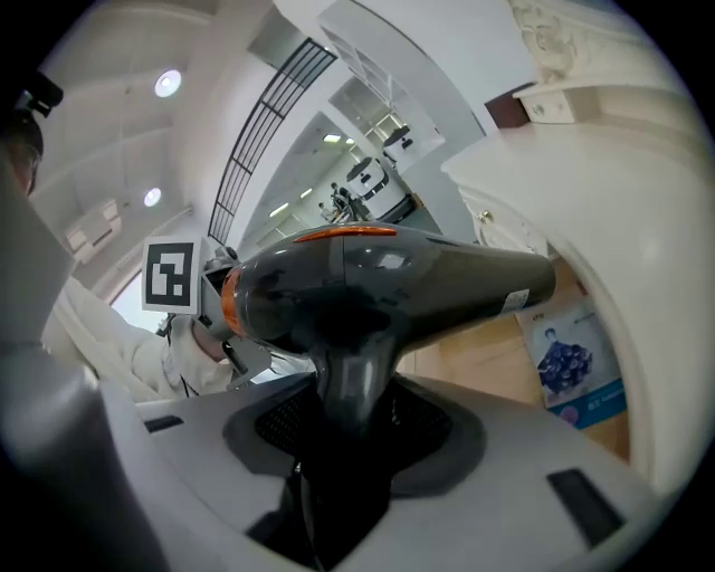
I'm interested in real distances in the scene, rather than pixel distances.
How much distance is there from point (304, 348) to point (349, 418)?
0.128 ft

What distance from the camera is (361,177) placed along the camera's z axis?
2.170m

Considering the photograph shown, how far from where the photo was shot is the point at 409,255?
0.209ft

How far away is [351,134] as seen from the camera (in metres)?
2.342

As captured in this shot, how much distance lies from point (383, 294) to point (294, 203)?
5.502 m

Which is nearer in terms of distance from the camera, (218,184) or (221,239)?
(218,184)

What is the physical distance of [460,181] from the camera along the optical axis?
1.030 feet

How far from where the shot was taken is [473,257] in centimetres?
6.4

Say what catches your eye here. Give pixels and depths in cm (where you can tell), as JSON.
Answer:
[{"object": "drawer floor", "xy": [493, 369]}, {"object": "handle", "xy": [355, 387], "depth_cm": 6.9}]

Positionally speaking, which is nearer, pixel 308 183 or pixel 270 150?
pixel 270 150

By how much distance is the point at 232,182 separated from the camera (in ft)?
10.503

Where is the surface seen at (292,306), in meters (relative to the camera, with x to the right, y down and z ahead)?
(-0.026, 0.007, 0.067)

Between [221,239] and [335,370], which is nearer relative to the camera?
[335,370]

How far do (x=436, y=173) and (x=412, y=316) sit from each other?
1.211 m

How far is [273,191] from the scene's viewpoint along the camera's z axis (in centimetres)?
366.8

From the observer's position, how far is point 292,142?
2500 mm

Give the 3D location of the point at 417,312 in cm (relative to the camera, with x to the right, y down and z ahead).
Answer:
(2.4, 0.9, 6.6)

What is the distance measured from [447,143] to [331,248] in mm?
1221
